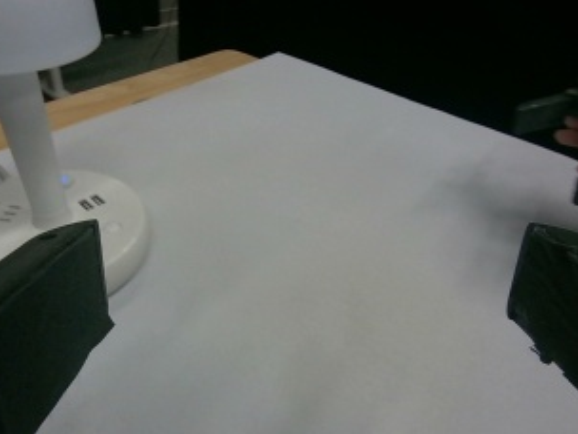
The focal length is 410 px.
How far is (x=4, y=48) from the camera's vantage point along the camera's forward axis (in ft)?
0.516

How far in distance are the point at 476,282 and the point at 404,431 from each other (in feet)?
0.470

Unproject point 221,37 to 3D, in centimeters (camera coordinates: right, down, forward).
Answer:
(-18.3, -48.6, 110.5)

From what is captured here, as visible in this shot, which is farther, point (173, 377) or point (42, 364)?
point (173, 377)

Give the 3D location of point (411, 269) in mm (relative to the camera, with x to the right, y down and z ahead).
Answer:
(93, 40, 319)

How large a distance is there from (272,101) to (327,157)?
130 mm

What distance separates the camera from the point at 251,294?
27.3 centimetres

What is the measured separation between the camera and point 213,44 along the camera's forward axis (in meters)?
1.142

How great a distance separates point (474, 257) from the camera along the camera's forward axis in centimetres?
34.1

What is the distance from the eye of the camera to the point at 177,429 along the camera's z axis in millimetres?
199

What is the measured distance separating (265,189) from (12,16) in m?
0.237

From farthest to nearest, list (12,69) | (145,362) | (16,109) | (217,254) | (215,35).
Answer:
(215,35) > (217,254) > (145,362) > (16,109) > (12,69)

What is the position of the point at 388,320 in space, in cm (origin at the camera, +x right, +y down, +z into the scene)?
(6.6, 6.9, 27.6)

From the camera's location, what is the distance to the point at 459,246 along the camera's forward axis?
1.147 feet

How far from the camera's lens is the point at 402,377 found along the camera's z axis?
244 millimetres

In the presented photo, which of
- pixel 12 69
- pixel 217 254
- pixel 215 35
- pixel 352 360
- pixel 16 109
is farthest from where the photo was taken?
pixel 215 35

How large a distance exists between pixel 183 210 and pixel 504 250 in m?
0.271

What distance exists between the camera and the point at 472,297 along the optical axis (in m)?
0.306

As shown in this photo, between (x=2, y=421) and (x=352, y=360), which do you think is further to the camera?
(x=352, y=360)

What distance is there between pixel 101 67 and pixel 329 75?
172.0 centimetres

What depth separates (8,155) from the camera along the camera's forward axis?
0.342 meters

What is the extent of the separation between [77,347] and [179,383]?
15.6 cm

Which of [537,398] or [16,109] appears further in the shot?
[537,398]
